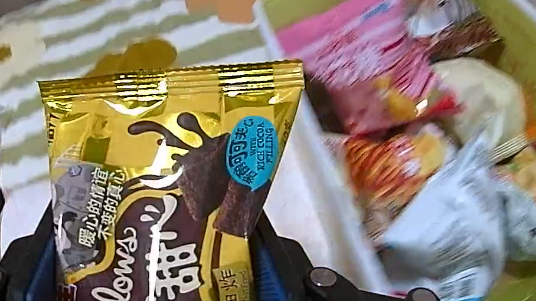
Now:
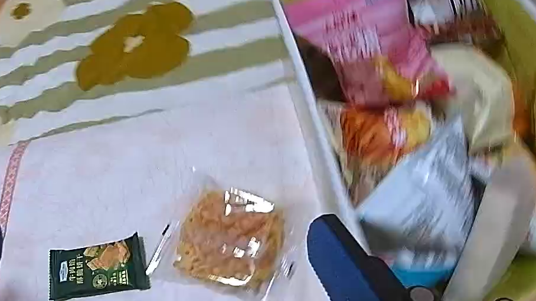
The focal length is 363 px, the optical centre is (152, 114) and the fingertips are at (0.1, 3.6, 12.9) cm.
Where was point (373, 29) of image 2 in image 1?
[371, 49]
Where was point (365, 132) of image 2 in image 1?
[374, 162]
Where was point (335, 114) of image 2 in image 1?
[337, 146]
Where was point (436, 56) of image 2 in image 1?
[440, 70]
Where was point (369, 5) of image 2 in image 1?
[366, 22]
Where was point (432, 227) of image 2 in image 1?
[466, 247]
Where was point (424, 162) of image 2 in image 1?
[453, 180]
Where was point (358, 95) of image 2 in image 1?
[358, 122]
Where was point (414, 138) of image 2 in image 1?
[428, 163]
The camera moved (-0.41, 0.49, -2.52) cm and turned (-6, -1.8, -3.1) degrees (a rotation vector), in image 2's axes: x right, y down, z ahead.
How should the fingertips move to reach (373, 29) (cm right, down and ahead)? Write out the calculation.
Match in image 1: (371, 49)
Lens distortion: too large to triangulate
Estimated depth ≈ 22.0 cm
Right of the camera ≈ 15.8 cm
Down from the camera ≈ -6.1 cm
Offset = (right, down, depth) − fingertips = (15.8, -6.1, 22.0) − (0.1, 3.6, 12.9) = (15.7, -9.7, 9.1) cm
Between the fingers? no
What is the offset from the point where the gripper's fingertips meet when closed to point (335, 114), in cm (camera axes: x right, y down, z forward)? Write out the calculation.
Match in image 1: (337, 146)
Lens distortion: too large to triangulate
Estimated depth ≈ 27.2 cm
Right of the camera ≈ 15.0 cm
Down from the camera ≈ 0.0 cm
Offset = (right, down, depth) − fingertips = (15.0, 0.0, 27.2) − (0.1, 3.6, 12.9) = (14.9, -3.6, 14.3) cm
Between the fingers? no
